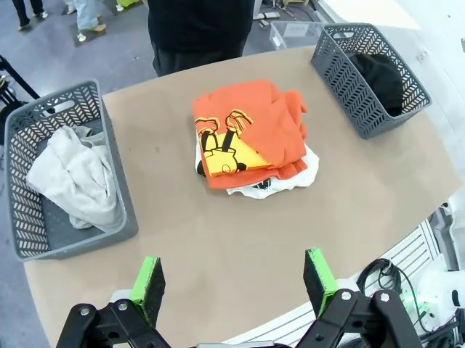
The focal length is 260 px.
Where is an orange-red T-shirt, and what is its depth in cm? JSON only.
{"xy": [247, 133], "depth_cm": 46.6}
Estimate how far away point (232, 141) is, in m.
0.464
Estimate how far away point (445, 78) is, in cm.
125.3
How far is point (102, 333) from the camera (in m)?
0.082
